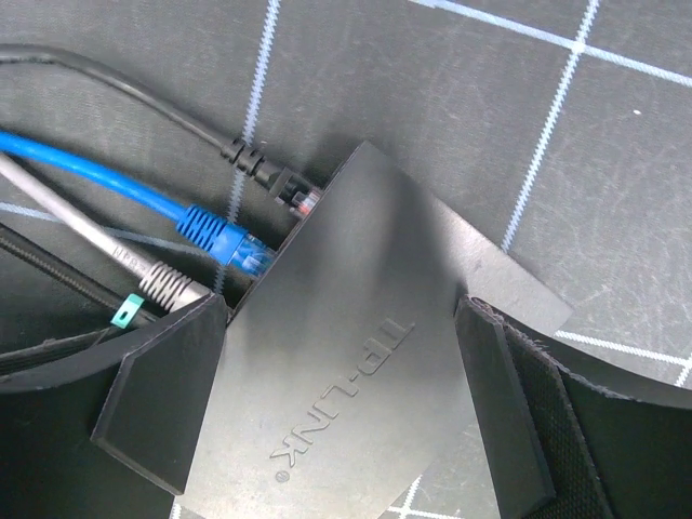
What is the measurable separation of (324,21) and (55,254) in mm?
134

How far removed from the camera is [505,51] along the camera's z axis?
0.496 ft

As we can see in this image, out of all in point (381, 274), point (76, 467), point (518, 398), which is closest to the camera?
point (76, 467)

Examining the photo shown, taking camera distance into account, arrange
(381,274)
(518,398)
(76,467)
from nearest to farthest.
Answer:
1. (76,467)
2. (518,398)
3. (381,274)

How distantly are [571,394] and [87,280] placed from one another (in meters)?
0.162

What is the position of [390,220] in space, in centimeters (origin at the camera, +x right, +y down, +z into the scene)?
(1.4, -1.3, 14.2)

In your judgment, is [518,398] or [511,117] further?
[511,117]

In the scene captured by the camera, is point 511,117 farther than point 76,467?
Yes

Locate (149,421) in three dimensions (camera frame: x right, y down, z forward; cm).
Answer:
(-4.5, 3.6, 9.4)

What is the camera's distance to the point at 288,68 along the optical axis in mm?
149

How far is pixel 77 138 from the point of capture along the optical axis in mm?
152

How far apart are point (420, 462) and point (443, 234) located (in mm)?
92

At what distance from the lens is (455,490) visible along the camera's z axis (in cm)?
20.5

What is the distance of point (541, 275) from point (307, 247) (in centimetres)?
10.1

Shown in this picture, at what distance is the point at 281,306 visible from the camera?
0.147 meters

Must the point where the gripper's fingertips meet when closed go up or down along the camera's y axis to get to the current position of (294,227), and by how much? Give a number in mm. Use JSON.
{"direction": "up", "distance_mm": 30}

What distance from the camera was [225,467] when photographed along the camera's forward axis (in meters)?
0.161

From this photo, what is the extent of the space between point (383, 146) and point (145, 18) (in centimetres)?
9.3

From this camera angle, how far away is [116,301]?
0.520 ft

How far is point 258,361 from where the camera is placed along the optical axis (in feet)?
0.499

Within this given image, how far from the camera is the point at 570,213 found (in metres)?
0.169

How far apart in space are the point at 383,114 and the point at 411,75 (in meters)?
0.017

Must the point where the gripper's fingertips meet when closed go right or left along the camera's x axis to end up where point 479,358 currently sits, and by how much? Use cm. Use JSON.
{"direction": "right", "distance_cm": 4.3}

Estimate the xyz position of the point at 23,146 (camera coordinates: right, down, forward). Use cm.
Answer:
(-11.2, -3.9, 14.4)

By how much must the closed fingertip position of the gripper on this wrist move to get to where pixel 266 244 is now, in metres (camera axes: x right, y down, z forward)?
(-0.029, -0.024, 0.017)

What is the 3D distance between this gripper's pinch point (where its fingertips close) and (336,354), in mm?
17

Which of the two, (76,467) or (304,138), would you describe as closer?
(76,467)
